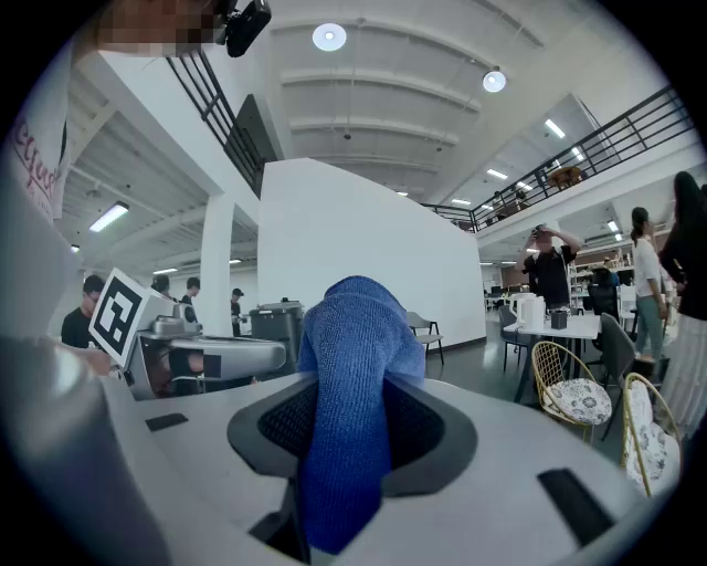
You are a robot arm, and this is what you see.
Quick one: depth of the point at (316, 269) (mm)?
2416 mm

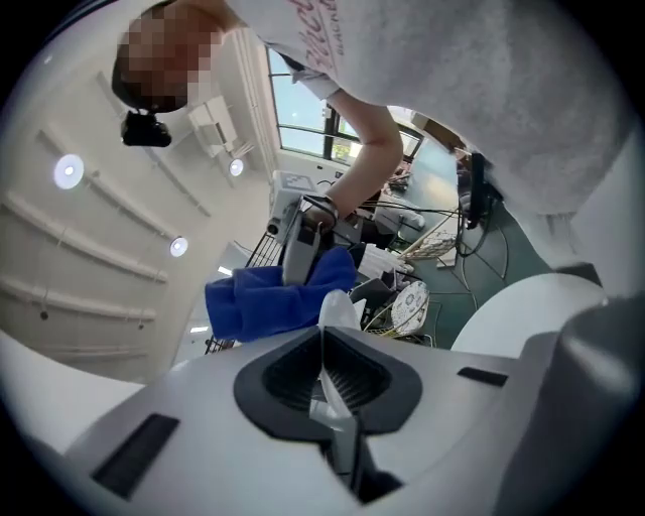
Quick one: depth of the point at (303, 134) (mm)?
3968 mm

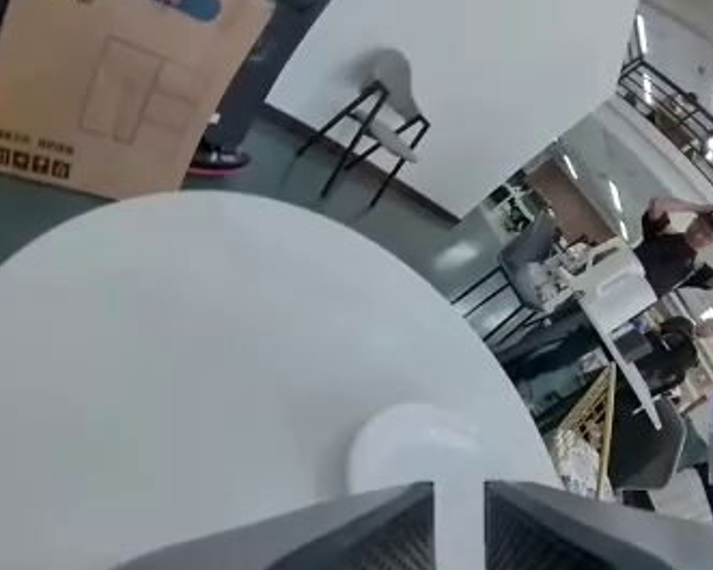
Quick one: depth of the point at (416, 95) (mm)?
1997 mm

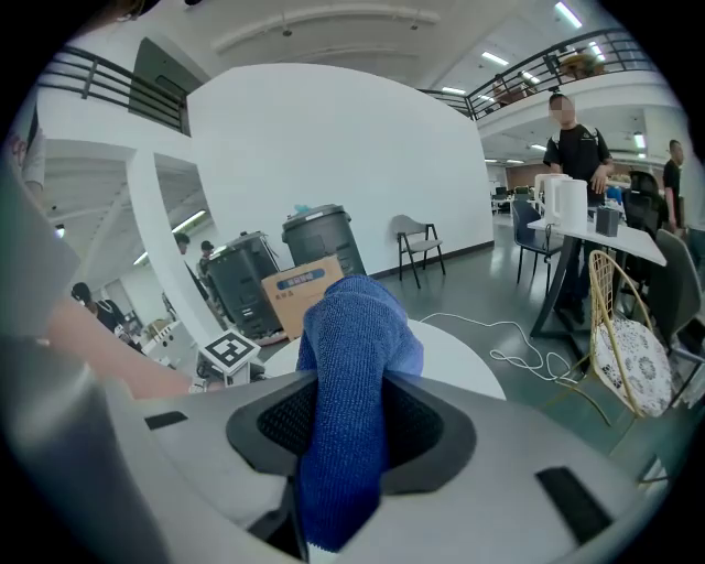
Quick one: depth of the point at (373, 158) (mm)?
1673 mm

